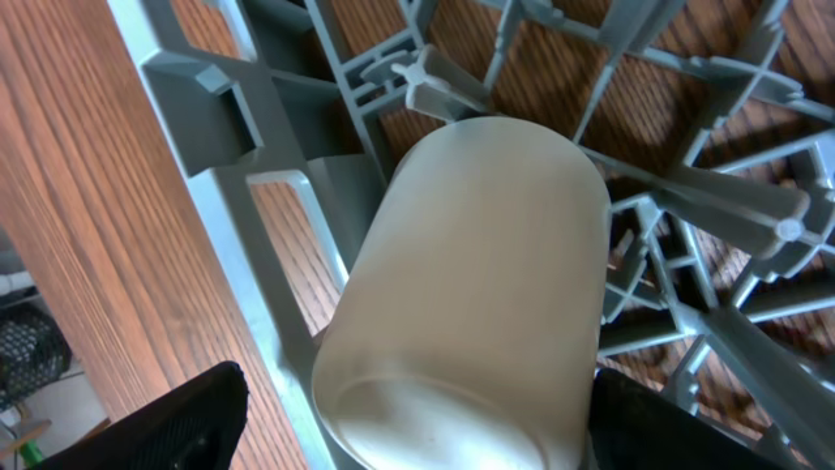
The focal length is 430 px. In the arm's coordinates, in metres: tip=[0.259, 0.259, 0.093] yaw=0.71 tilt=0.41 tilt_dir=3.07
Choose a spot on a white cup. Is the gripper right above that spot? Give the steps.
White cup: pixel (453, 371)
Going straight down, the gripper lands at: (414, 386)
Error right in the picture ~ 0.012 m
Error up in the picture ~ 0.012 m
Picture right, in the arm's axes = (cos(yaw), sin(yaw)) = (cos(0.71), sin(0.71)) = (0.758, 0.652)
Picture up, in the arm's axes = (-sin(yaw), cos(yaw)) = (-0.652, 0.758)
Move = error right * picture right + error up * picture up = 0.012 * (0.758, 0.652) + 0.012 * (-0.652, 0.758) = (0.001, 0.017) m
Goal = tip + move = (0.259, 0.259) + (0.001, 0.017) = (0.260, 0.276) m
Length of the move = sqrt(0.001**2 + 0.017**2) = 0.017 m
Lined up (within 0.02 m)? 0.017 < 0.02, so yes
